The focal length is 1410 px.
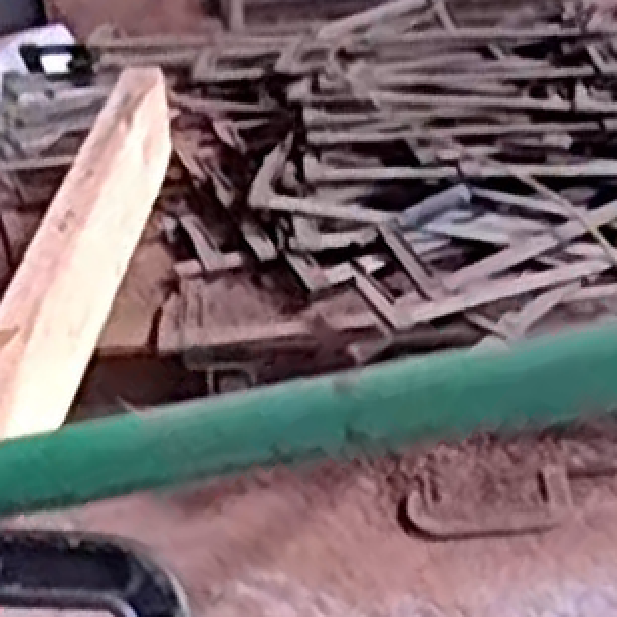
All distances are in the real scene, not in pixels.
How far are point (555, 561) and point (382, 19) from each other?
42.82 inches

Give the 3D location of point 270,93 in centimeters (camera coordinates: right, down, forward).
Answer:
(-6.0, -34.4, 230.7)

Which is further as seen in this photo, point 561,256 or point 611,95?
point 611,95

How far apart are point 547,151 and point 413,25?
0.61 metres

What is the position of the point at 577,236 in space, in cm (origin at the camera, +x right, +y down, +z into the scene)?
(37.7, -10.1, 197.7)

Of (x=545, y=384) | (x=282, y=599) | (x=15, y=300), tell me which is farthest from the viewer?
(x=282, y=599)

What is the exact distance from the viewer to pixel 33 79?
259.7 centimetres

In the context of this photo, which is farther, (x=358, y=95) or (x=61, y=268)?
(x=358, y=95)

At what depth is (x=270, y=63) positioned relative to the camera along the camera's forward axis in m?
2.45

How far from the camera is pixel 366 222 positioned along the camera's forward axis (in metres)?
2.02

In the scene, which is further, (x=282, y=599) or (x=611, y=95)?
(x=611, y=95)

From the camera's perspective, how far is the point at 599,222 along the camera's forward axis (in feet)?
6.61

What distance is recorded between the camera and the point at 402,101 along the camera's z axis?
215.8cm

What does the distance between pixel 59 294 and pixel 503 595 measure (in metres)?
1.10

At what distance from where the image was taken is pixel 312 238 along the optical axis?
2004 mm

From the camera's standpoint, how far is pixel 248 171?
212.1 cm

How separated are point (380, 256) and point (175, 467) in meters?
1.62

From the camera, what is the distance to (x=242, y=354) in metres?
1.99

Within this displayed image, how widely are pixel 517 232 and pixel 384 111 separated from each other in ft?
0.91

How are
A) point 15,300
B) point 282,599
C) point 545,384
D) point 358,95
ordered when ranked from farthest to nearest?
point 358,95
point 282,599
point 15,300
point 545,384

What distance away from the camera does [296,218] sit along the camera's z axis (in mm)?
2027

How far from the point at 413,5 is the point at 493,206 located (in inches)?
24.86

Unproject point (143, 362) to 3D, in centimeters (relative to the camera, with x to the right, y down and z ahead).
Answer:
(-22.9, 7.6, 197.4)
